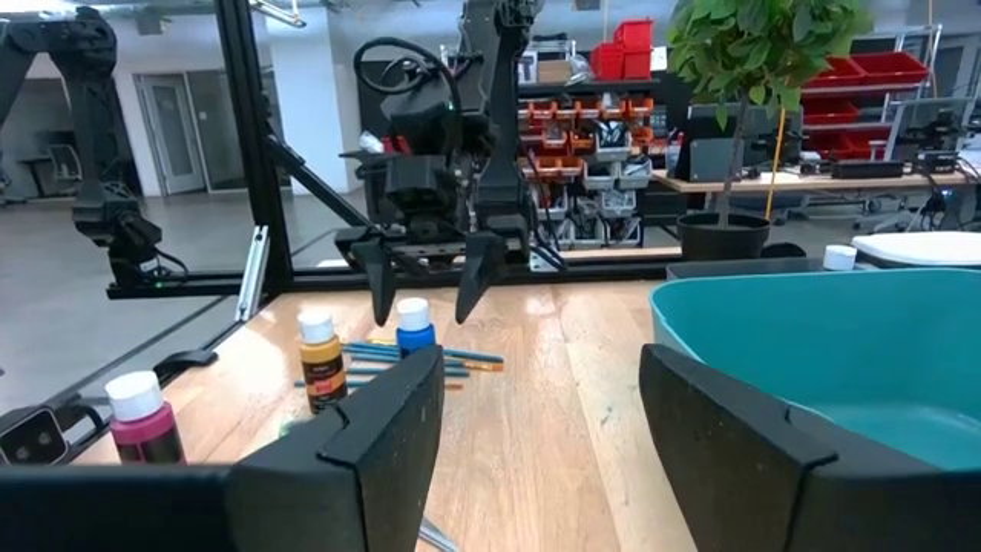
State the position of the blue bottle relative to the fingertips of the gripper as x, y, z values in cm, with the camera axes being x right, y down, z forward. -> (-7.3, 2.6, 31.1)
